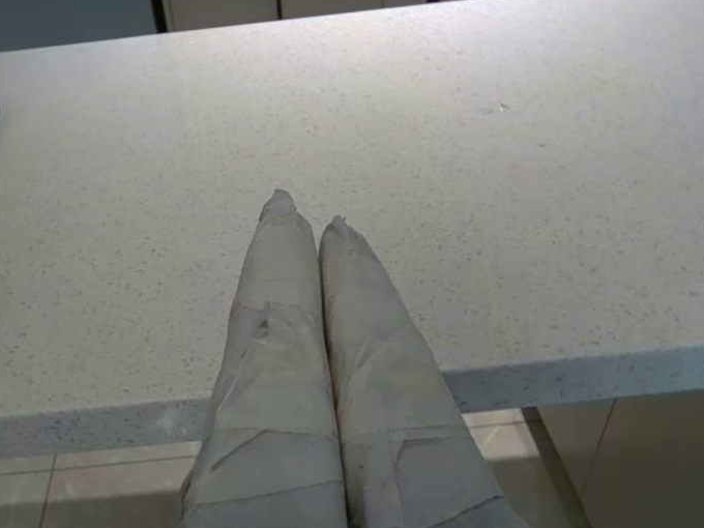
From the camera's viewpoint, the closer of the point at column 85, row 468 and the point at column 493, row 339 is the point at column 493, row 339.
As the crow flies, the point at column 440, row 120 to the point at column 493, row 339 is 0.27 m.
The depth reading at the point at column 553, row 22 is 0.79 m.
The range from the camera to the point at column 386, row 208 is 0.51 m.
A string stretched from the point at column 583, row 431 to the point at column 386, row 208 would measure 0.83 m.
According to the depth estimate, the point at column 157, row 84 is 0.69 m from the camera.
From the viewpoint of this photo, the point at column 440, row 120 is 0.62 m away.
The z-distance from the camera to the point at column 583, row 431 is 1.18 m.
